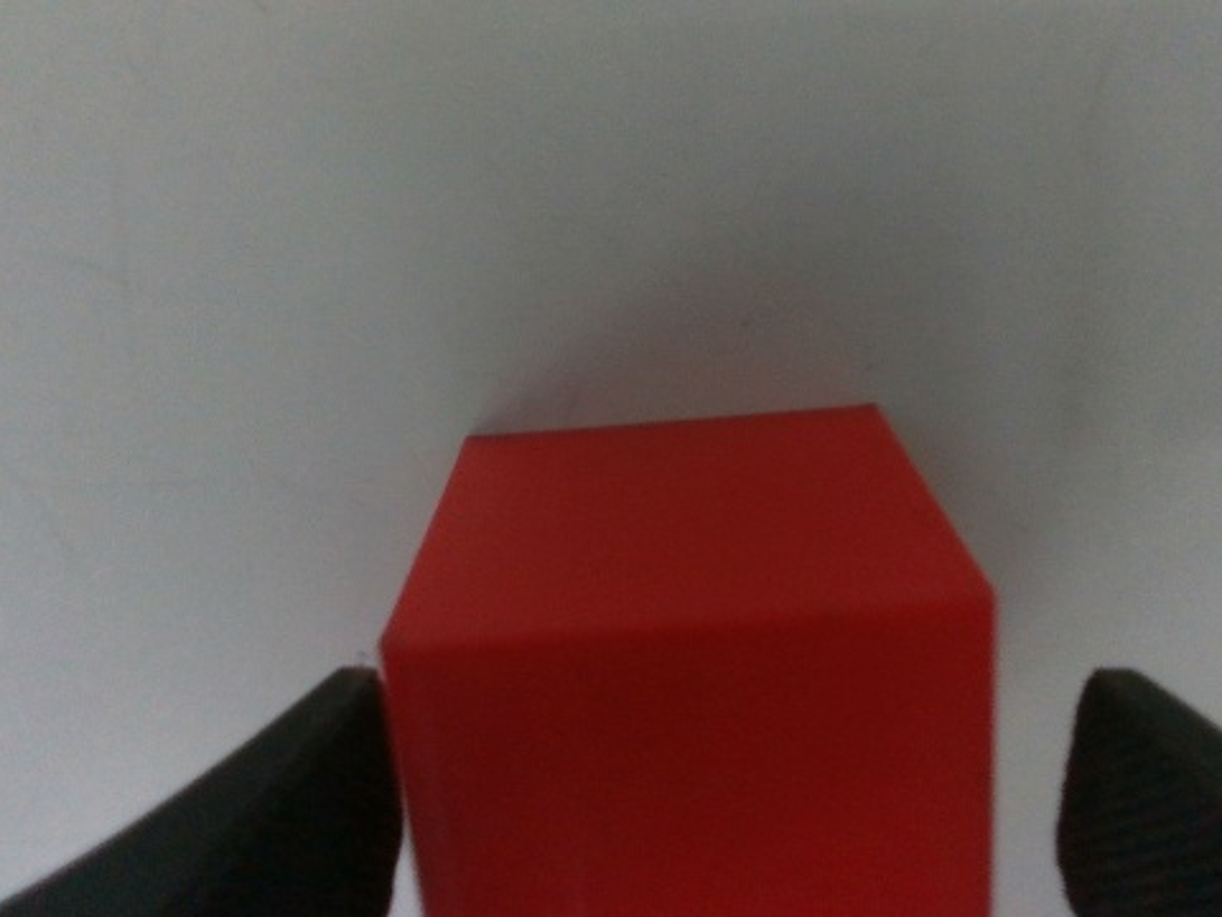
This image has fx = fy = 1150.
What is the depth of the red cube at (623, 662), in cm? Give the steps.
Actual size ≈ 5.0 cm
Endpoints: (385, 664), (991, 660)
Size in pixels = √((991 − 385)² + (664 − 660)²) = 606 px
Distance = focal length × actual size ÷ size in pixels = 1150 × 5.0 ÷ 606 = 9.5 cm
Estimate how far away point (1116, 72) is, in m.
0.12
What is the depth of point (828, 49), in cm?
12.1
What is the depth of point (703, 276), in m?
0.13
